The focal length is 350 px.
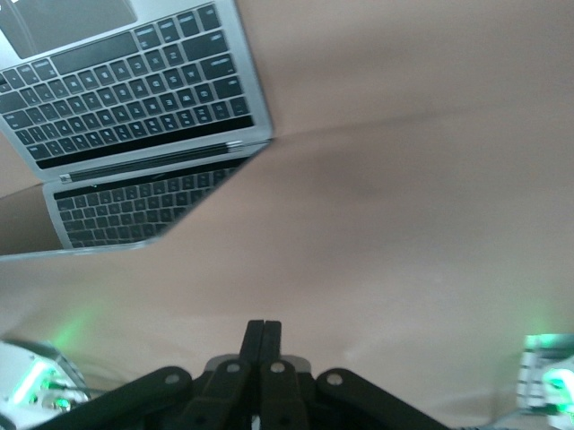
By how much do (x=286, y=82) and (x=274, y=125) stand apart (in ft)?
0.14

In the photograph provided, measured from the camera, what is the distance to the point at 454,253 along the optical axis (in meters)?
0.38

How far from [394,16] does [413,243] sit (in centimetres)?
22.2

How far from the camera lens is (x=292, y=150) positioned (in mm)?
336

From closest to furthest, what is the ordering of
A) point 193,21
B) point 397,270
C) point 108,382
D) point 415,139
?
point 193,21
point 415,139
point 397,270
point 108,382

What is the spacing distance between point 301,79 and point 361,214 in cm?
15.0

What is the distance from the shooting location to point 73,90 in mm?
331

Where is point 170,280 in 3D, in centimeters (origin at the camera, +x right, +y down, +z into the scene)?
(-16.6, 9.0, 48.5)

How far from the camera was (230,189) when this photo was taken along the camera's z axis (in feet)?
1.23

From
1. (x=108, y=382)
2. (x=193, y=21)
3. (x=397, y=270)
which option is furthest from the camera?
(x=108, y=382)

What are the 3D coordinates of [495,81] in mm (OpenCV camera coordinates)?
(163, -107, 271)

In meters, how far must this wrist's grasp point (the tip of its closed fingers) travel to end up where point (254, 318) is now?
0.35

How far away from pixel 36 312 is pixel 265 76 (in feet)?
1.92

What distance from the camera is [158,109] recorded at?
1.073 ft

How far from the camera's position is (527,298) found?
39.5cm

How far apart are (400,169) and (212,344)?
1.357 ft

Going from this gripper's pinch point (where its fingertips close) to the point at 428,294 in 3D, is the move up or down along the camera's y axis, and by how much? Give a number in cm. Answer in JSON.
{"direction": "down", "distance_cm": 3.4}

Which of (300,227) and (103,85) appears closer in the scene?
(103,85)

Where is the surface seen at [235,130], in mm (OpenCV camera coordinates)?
(-51, -81, 327)

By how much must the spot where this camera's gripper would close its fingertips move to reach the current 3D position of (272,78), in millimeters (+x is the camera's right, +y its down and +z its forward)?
(-4, -179, 135)

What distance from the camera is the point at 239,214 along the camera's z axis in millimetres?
394

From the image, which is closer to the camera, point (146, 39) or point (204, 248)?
point (146, 39)

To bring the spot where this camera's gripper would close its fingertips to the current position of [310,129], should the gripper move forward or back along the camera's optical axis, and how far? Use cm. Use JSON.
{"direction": "forward", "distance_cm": 15.7}

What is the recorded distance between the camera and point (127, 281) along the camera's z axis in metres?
0.50

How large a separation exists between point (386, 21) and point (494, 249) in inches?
10.02

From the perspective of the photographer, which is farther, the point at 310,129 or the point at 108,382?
the point at 108,382

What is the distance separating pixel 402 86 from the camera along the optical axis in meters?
0.28
